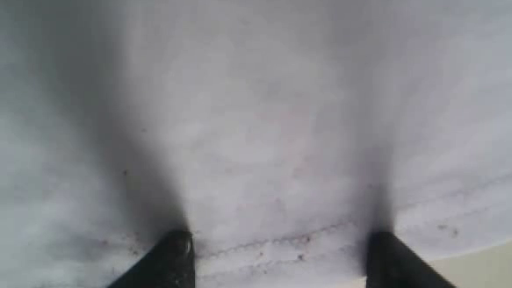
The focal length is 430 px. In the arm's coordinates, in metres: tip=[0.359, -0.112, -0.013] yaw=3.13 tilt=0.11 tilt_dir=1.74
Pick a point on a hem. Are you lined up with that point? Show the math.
Hem: pixel (263, 257)
Going straight down, the gripper lands at: (278, 259)
Offset right in the picture ≈ -0.004 m
Offset up in the picture ≈ 0.000 m
Picture right, in the arm's axes = (cos(yaw), sin(yaw)) = (cos(3.13), sin(3.13)) = (-1.000, 0.012)
Picture up, in the arm's axes = (-sin(yaw), cos(yaw)) = (-0.012, -1.000)
Move = offset right · picture right + offset up · picture up = -0.004 · (-1.000, 0.012) + 0.000 · (-0.012, -1.000) = (0.004, 0.000) m
Goal = tip + move = (0.359, -0.112) + (0.004, 0.000) = (0.363, -0.112) m
Length of the move = √(0.004² + 0.000²) = 0.004 m
Lined up (within 0.02 m)? 0.004 < 0.02, so yes
